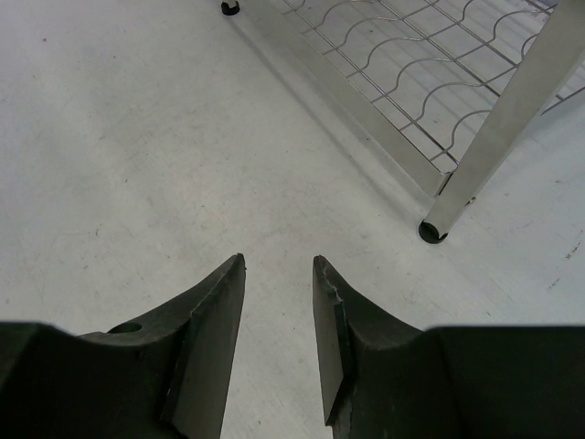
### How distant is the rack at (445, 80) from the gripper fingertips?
The rack at (445, 80) is 341 mm away.

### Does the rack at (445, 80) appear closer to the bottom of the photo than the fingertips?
No.

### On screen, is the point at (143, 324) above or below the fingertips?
The point at (143, 324) appears below the fingertips in the image.

